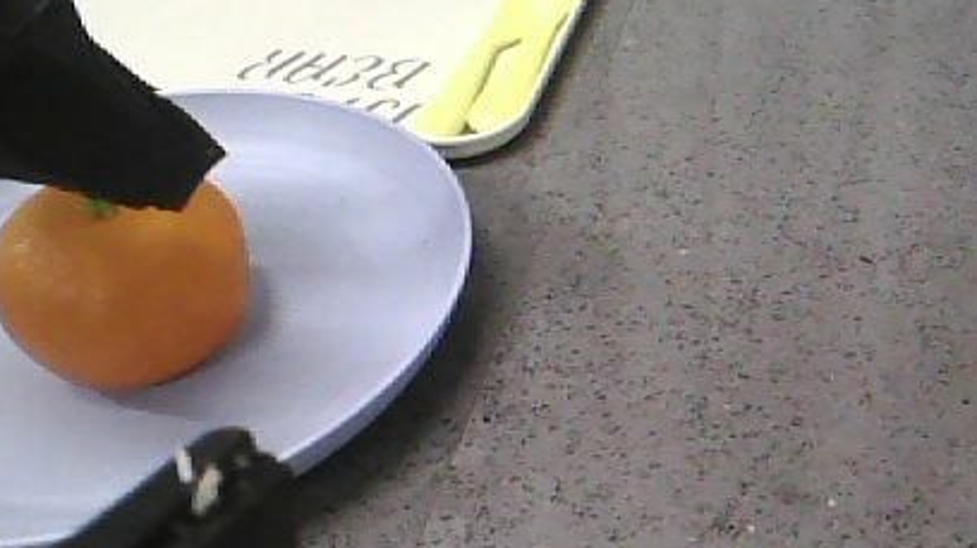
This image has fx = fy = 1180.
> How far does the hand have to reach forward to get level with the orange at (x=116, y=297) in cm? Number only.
21.2
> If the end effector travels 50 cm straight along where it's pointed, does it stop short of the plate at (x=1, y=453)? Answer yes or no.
No.
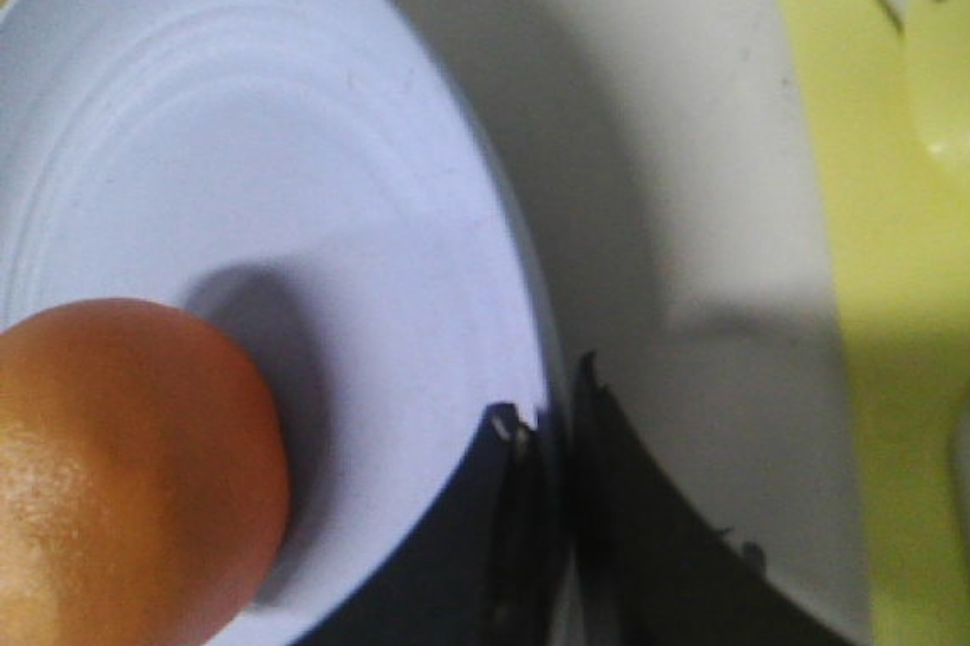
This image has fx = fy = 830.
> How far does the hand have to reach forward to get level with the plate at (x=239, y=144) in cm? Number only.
8.5
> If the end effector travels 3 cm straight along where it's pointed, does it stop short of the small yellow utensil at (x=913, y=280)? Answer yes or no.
No.
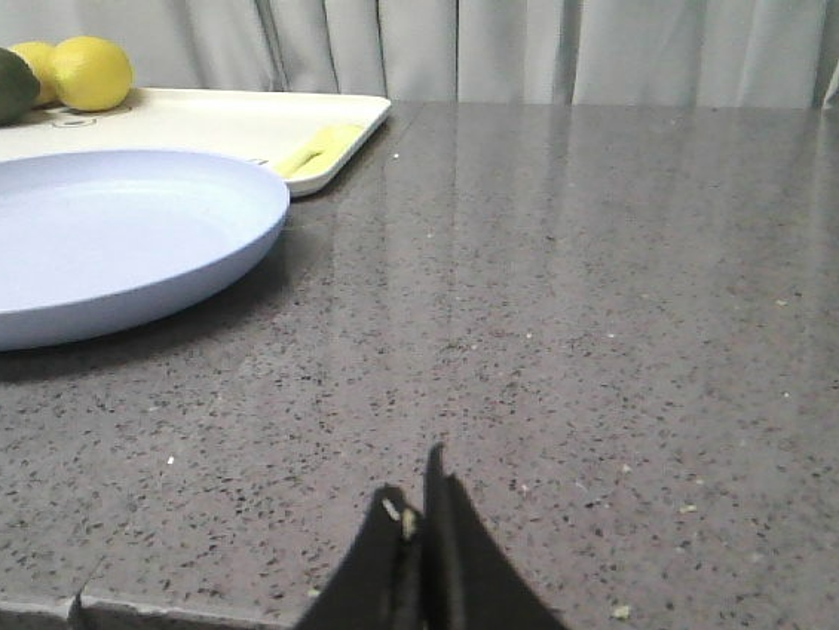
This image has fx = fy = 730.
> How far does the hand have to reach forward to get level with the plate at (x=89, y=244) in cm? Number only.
28.8
